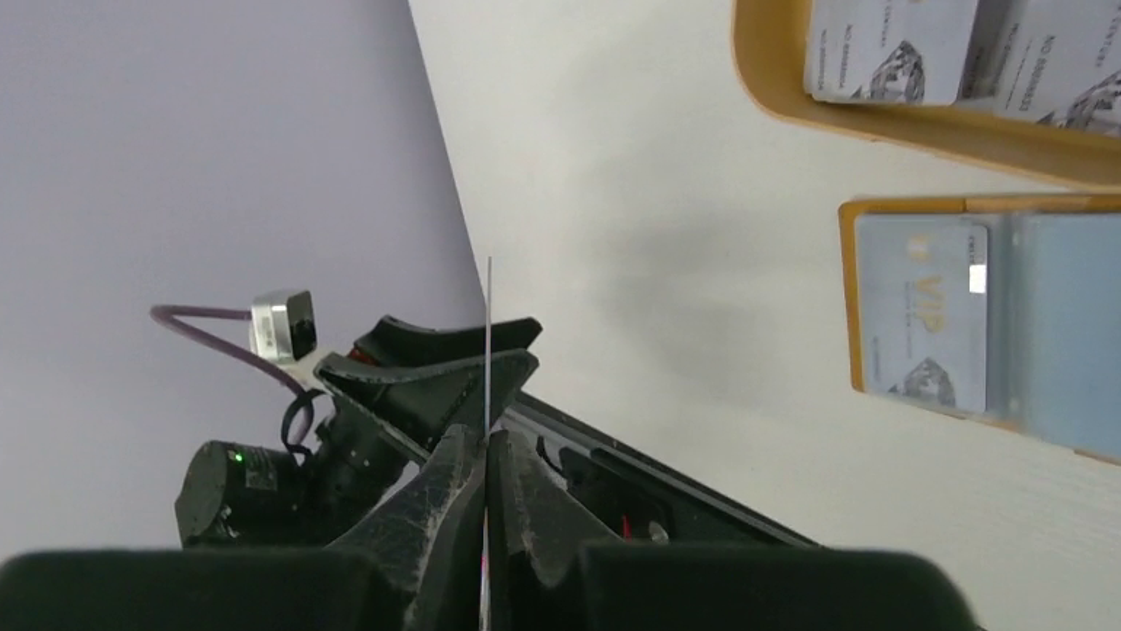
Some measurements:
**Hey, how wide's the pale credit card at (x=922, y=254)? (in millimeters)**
59

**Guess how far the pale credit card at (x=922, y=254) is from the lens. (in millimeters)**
280

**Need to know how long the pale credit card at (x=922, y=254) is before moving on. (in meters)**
0.091

